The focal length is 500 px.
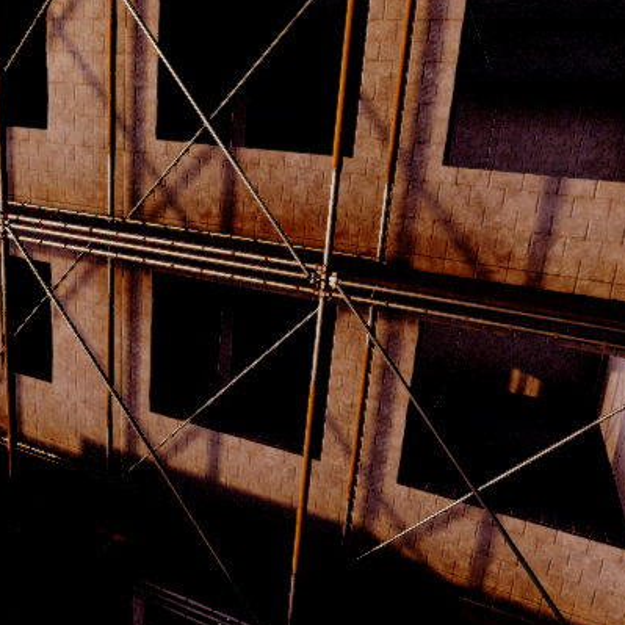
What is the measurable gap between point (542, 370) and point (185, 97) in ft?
34.7

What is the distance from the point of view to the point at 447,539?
245 inches

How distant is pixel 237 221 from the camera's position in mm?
6850

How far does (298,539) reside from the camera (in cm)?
505

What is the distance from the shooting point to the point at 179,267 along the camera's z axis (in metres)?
5.17

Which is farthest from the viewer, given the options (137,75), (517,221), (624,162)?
(624,162)

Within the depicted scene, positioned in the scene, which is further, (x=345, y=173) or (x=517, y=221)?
(x=345, y=173)

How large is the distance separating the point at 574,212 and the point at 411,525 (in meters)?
4.36

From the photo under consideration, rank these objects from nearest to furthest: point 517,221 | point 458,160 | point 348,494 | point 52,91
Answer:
1. point 517,221
2. point 348,494
3. point 52,91
4. point 458,160

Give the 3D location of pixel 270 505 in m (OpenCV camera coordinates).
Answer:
(-0.56, 2.79, 7.35)

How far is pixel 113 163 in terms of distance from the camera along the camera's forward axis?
7.30 m

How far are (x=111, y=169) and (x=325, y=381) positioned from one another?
293 inches

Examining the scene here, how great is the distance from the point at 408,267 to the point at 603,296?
2.18m

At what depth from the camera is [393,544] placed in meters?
6.57

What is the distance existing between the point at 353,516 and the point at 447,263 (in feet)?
12.0

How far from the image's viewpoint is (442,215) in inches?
222

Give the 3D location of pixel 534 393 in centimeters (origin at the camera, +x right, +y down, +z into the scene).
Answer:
(611, 222, 1299)

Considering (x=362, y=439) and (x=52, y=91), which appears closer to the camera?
(x=362, y=439)

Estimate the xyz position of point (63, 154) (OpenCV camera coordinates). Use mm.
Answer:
(-3615, -2343, 7971)

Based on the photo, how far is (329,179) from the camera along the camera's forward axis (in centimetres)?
618

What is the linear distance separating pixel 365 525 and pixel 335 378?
6.80 ft

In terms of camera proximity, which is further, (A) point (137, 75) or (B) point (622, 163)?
(B) point (622, 163)

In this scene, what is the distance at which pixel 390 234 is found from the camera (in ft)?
19.5
